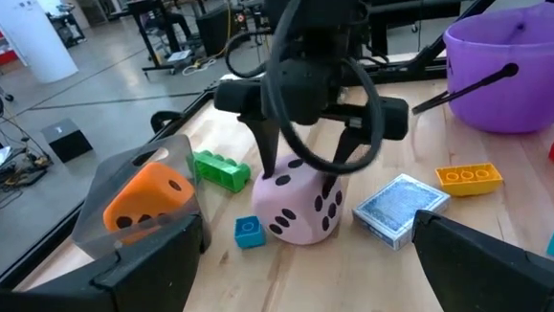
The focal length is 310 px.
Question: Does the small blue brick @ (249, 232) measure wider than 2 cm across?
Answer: Yes

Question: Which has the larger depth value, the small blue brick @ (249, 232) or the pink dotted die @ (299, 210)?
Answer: small blue brick

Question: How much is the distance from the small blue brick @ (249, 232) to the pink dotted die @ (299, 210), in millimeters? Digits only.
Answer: 85

